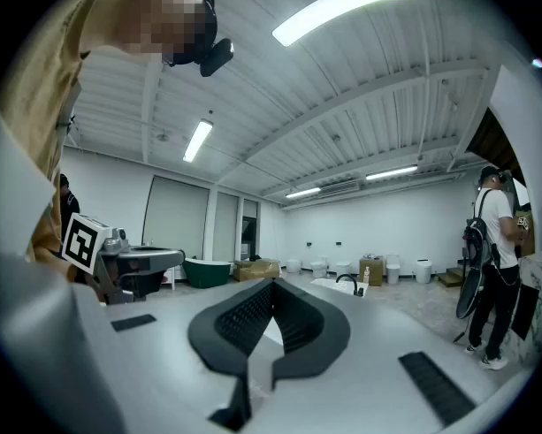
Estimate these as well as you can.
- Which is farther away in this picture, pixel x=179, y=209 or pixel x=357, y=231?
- I think pixel x=357, y=231.
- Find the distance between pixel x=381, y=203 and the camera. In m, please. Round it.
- The depth is 3.2 m.
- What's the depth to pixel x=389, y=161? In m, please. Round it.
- Somewhere near 2.0 m.
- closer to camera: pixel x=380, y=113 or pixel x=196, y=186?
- Pixel x=380, y=113 is closer.
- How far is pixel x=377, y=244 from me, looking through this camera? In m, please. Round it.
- Around 3.2 m.
